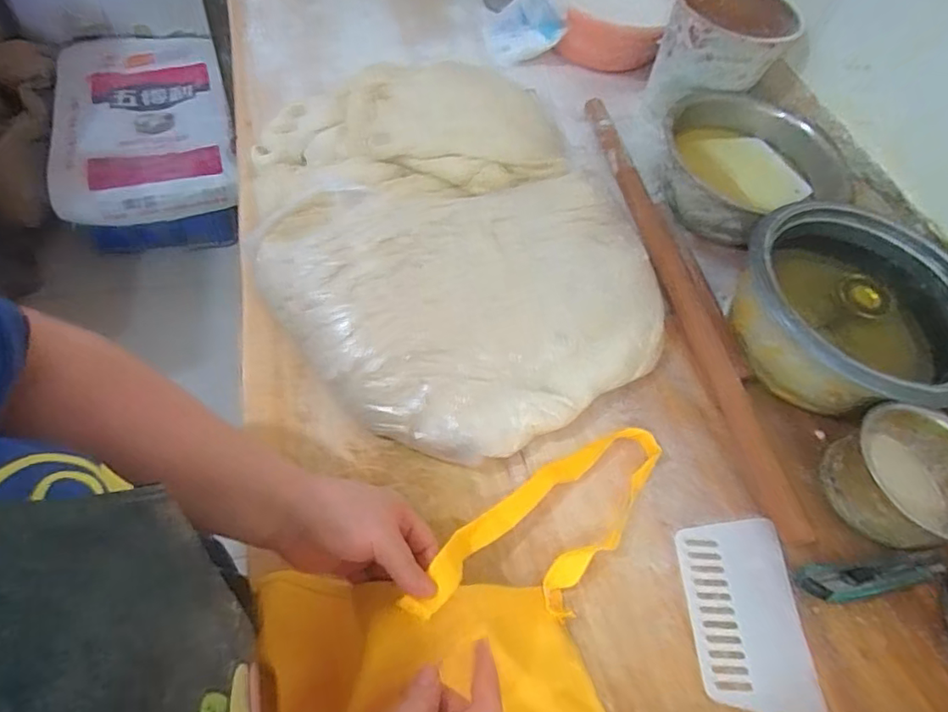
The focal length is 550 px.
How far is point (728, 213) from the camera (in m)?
0.709
